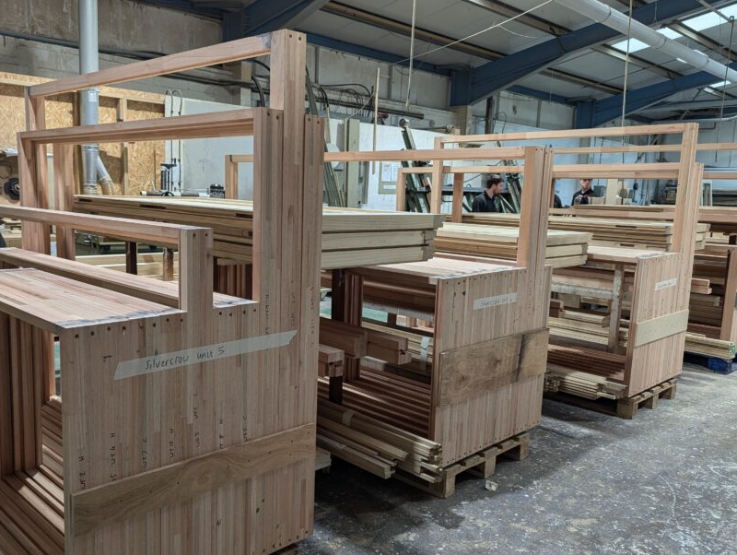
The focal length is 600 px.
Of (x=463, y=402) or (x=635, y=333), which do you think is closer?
(x=463, y=402)

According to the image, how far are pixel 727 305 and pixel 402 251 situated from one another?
16.9 feet

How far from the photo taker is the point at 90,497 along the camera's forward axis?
199 cm

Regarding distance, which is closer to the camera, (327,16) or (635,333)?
(635,333)

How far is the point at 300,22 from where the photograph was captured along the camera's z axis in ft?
34.8

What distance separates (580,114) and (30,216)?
2022 centimetres

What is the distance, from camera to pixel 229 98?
10744mm

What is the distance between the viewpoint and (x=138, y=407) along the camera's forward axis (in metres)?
2.10

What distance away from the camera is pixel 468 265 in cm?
395

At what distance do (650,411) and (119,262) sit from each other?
5.64 m

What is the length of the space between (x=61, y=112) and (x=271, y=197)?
736 cm

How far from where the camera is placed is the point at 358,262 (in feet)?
9.75

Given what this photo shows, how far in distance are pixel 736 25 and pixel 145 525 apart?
16255 mm

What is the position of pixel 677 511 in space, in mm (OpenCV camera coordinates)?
(1846, 1402, 3743)

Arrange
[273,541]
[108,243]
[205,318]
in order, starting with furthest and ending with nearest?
[108,243]
[273,541]
[205,318]

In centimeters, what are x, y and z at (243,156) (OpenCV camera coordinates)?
(-109, -105, 521)

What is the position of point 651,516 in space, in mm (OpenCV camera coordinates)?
(1657, 1405, 3656)

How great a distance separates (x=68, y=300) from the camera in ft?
7.56

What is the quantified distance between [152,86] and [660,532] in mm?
9389

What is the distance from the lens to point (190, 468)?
226 centimetres

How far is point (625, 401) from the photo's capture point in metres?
5.33

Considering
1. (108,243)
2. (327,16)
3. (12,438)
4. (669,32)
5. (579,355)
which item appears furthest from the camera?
(669,32)

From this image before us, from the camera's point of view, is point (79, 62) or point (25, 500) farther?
point (79, 62)
